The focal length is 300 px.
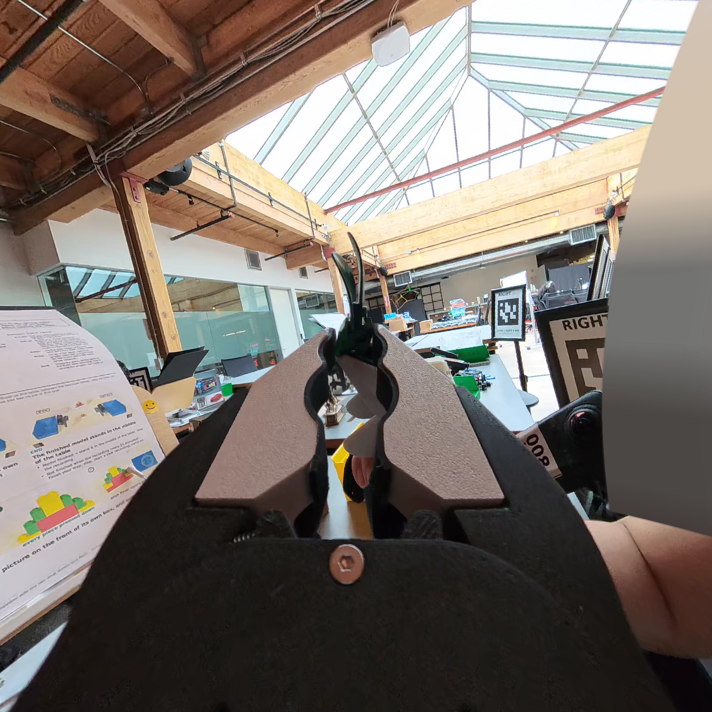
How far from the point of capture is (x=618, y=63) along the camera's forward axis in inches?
182.03

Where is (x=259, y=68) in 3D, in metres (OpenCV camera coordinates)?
(-0.690, -2.058, 2.141)

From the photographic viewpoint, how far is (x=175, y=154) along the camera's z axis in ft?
8.784

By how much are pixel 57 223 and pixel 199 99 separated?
2.446 m

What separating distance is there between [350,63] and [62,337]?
8.709 ft

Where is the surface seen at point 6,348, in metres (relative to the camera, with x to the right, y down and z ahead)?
(-0.480, -0.011, 0.410)

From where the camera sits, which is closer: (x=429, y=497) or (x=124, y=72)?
(x=429, y=497)

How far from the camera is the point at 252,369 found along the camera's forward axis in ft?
12.660

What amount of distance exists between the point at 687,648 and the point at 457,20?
6379mm

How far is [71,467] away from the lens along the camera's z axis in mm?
391

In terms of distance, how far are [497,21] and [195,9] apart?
4363 mm

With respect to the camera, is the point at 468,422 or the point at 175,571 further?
the point at 468,422

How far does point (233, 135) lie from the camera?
13.911 feet

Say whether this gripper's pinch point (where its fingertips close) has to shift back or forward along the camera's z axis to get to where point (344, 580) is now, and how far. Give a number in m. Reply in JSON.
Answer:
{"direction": "back", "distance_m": 0.101}

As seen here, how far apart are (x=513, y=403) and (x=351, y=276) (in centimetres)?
100.3

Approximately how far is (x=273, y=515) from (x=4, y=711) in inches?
24.11

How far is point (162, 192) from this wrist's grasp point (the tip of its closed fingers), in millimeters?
5032

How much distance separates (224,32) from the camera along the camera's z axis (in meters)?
2.221

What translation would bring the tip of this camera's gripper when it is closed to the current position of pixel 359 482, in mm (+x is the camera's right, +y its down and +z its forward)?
(3, 106, 65)

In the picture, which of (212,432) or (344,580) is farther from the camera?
(212,432)

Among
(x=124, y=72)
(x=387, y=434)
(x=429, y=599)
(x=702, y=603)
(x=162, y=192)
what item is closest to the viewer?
(x=429, y=599)

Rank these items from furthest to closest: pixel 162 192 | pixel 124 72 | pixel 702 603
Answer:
pixel 162 192 > pixel 124 72 > pixel 702 603

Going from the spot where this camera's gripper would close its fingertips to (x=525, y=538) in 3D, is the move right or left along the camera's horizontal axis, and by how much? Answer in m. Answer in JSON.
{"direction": "right", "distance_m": 0.033}

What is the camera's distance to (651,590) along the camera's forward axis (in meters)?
0.270

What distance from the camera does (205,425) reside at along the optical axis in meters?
0.082

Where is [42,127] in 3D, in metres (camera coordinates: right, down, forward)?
(-2.934, -2.136, 2.795)

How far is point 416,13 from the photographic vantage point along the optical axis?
6.101 feet
